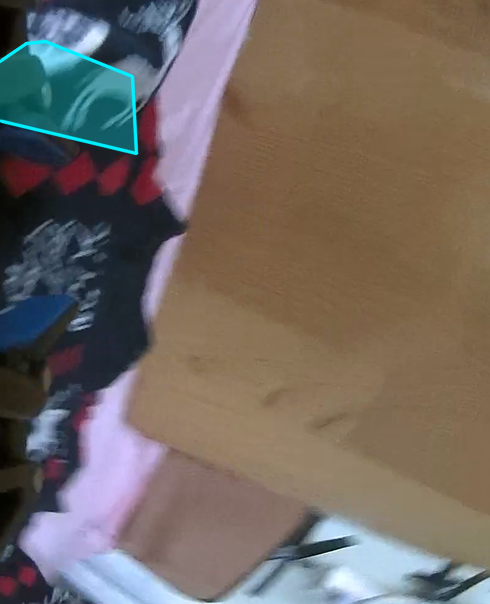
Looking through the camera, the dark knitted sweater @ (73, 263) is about 22.8 cm away.
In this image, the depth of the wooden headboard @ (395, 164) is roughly 31.1 cm.
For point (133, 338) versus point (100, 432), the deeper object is point (100, 432).
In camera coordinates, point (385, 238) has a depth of 33.2 cm.
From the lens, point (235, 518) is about 49.1 cm away.
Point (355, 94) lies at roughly 30.3 cm from the camera.
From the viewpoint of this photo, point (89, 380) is 30.9 cm away.
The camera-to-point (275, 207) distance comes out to 35.3 cm.
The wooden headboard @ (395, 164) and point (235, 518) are 40.6 cm apart.
